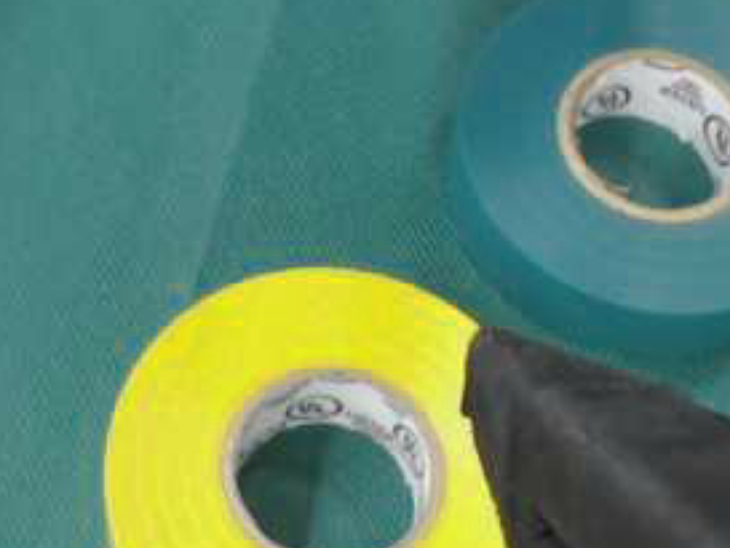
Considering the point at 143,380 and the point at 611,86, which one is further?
the point at 611,86

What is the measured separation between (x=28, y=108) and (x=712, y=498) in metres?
0.246

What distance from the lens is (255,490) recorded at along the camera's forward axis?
0.299 meters

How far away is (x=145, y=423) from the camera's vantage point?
282 mm

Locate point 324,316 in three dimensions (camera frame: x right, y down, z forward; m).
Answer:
(-0.007, 0.007, 0.296)

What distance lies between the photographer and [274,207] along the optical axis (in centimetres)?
32.8

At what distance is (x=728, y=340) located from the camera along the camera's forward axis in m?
0.320

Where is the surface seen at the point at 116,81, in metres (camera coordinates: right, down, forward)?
(-0.049, -0.038, 0.338)

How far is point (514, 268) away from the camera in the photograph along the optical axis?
0.314 metres

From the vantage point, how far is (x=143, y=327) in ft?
1.027

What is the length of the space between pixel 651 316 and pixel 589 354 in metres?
0.018

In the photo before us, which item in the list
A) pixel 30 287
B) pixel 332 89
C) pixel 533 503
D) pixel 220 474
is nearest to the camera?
pixel 533 503

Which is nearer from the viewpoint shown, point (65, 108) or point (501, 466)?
point (501, 466)

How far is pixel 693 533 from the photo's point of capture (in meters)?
0.105

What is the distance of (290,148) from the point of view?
335mm

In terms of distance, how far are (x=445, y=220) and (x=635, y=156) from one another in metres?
0.041

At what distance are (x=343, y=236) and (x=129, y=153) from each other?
4.4cm
